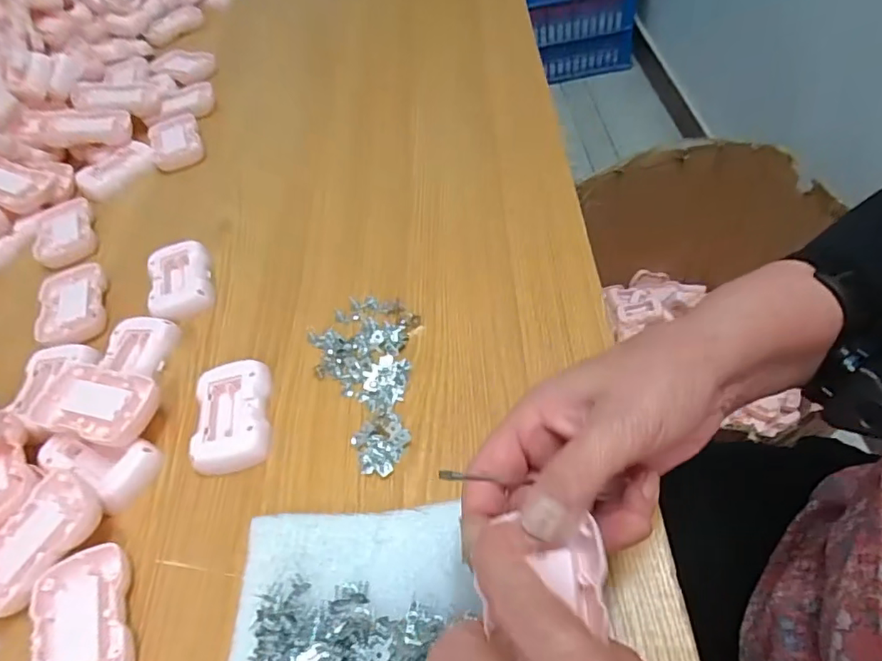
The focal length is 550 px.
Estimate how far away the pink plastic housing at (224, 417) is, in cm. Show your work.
Endpoints: (231, 362), (231, 473)
Real size: about 7.9 cm
Apparent size = 473 - 362 = 111 px
Distance from the camera = focal length * real size / apparent size = 550 * 7.9 / 111 = 39.1 cm
